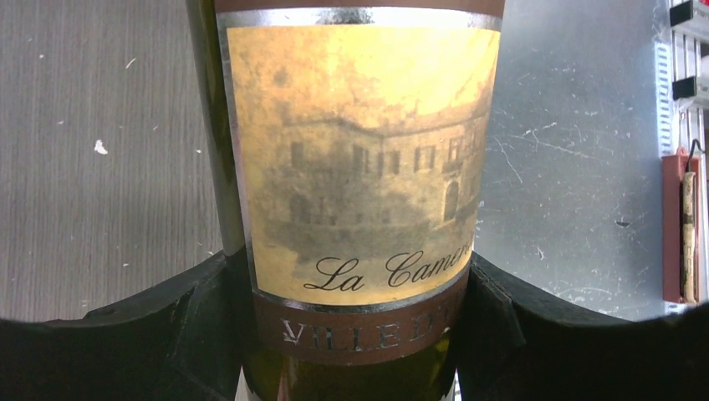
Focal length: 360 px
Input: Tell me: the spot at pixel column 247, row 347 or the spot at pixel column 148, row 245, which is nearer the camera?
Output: The spot at pixel column 247, row 347
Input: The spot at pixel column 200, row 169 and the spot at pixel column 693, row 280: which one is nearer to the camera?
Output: The spot at pixel column 200, row 169
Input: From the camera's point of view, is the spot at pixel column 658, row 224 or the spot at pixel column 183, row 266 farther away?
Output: The spot at pixel column 658, row 224
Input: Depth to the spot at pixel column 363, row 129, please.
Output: 2.5 inches
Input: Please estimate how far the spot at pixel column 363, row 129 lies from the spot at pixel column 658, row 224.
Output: 23.8 inches
